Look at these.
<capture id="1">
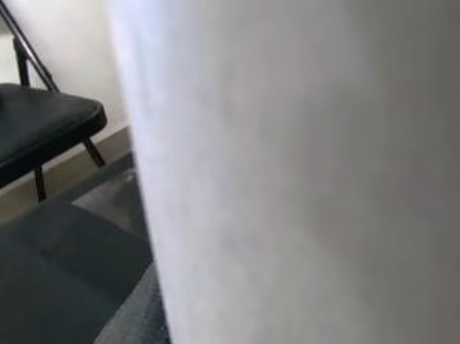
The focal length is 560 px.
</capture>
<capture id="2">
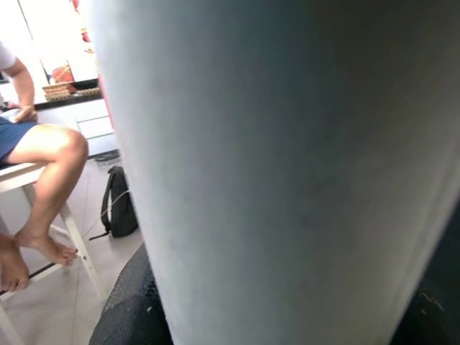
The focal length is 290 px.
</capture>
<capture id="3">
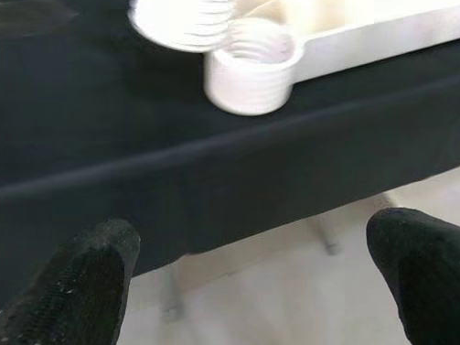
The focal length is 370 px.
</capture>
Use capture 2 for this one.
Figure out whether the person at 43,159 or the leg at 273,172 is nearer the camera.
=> The leg.
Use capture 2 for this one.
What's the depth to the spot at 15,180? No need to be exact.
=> 37 inches.
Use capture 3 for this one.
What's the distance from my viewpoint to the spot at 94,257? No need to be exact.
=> 3 inches.
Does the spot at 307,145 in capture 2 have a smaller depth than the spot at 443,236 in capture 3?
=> Yes.
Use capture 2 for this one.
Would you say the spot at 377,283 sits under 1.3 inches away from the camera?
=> No.
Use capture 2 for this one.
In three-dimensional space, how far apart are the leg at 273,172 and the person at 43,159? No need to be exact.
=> 43 inches.
